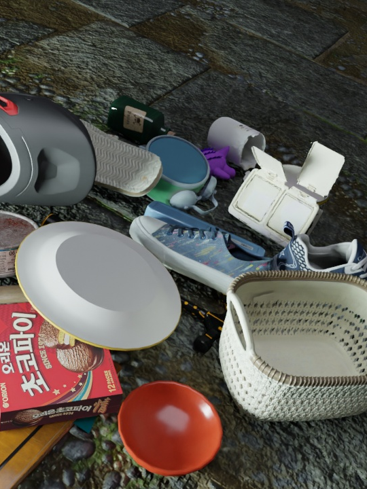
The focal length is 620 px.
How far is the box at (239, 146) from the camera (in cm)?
121.6
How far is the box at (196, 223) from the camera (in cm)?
102.4
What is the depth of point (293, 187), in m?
0.993
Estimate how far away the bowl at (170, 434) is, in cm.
72.1
